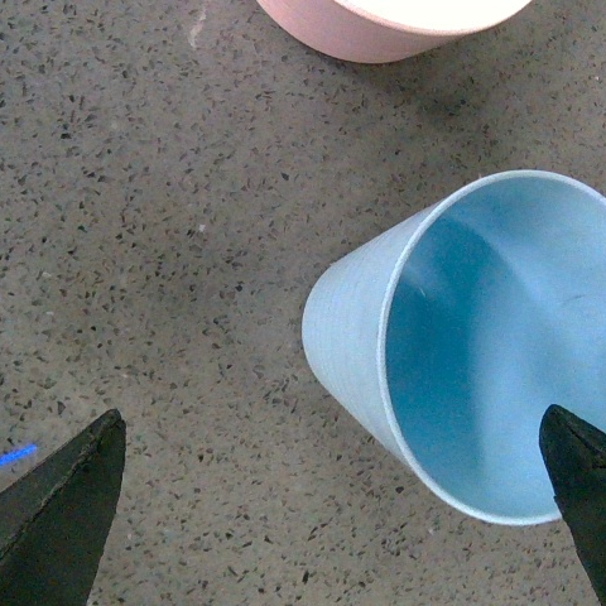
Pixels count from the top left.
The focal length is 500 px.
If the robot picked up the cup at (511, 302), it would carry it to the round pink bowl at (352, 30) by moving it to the left in the frame.
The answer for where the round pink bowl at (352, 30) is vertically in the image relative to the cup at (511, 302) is up.
